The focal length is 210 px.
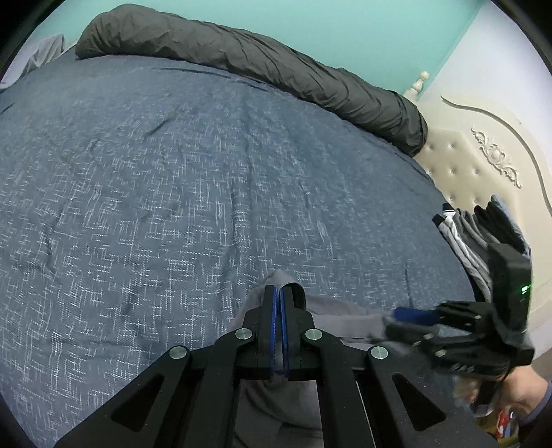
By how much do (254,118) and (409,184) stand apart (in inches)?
23.29

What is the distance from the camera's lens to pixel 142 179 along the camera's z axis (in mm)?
190

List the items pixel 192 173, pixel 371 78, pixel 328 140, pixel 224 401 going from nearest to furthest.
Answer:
pixel 224 401 < pixel 192 173 < pixel 328 140 < pixel 371 78

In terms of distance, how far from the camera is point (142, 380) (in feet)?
0.14

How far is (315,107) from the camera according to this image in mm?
731

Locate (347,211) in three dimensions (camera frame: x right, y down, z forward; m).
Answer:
(0.118, -0.040, 0.338)

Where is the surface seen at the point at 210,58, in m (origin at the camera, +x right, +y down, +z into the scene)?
(-0.236, -0.631, 0.537)

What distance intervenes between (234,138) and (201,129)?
5.6cm

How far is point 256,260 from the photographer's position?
202mm

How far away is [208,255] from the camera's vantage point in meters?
0.18

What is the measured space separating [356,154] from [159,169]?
550 mm

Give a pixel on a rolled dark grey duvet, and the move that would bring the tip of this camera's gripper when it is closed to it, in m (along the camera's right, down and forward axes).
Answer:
(259, 69), offset (-0.064, -0.652, 0.483)

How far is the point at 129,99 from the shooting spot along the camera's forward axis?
0.878ft

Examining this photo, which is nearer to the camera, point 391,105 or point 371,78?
point 391,105

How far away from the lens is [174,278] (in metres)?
0.16

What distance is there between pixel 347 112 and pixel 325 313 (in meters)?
0.90

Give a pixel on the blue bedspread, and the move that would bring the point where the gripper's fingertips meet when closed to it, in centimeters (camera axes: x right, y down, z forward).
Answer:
[173,190], offset (-10.9, -8.2, 7.1)

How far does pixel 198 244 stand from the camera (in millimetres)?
183

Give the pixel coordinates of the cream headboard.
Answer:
(483, 155)

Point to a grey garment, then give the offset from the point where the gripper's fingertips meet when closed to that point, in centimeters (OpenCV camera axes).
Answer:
(338, 317), offset (6.1, 4.7, 6.2)

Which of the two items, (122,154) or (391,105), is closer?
(122,154)
